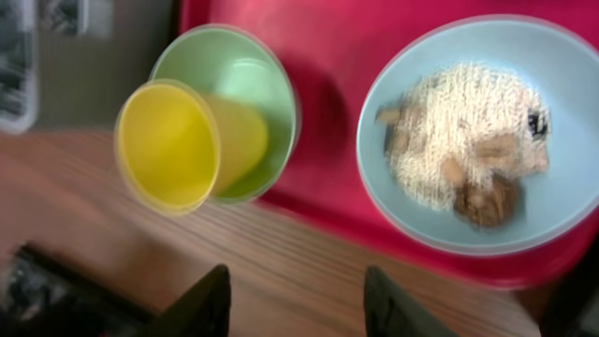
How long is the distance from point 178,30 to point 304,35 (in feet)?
0.38

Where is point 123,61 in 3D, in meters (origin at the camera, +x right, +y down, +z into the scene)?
(-0.134, -0.082, 0.233)

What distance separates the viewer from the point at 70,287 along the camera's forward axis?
0.36m

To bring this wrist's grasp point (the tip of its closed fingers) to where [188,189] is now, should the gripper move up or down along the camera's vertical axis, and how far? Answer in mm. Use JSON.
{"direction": "up", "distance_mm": 21}

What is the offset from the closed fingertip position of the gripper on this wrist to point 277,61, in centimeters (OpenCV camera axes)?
(-1.1, -9.8, 8.6)

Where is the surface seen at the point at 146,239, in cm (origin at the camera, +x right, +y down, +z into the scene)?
(-16.1, 7.7, 32.4)

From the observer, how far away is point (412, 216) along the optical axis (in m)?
0.19

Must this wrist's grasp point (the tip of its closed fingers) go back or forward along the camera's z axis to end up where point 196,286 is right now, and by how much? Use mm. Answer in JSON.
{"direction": "back", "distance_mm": 19}

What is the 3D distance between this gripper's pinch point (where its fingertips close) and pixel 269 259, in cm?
18.6

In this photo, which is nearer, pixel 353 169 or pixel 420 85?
pixel 420 85

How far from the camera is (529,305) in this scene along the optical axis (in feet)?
0.67

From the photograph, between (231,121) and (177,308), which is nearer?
(177,308)

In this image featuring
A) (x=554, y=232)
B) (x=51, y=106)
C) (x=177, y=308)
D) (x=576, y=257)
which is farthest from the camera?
(x=51, y=106)

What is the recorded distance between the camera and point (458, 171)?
0.19m

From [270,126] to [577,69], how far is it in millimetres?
185

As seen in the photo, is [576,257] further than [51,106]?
No

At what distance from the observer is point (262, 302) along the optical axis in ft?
0.94

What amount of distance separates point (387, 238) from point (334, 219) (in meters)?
0.04

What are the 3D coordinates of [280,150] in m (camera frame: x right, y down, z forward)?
(-0.012, -0.013, 0.228)

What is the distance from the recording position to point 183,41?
0.20 meters

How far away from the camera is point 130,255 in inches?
13.34

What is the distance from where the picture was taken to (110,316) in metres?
0.33

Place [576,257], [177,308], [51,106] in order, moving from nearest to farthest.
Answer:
[177,308]
[576,257]
[51,106]

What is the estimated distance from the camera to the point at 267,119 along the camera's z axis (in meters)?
0.24

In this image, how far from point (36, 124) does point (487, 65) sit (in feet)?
0.94

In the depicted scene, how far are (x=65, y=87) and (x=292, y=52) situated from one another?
0.16m

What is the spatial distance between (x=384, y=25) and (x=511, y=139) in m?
0.11
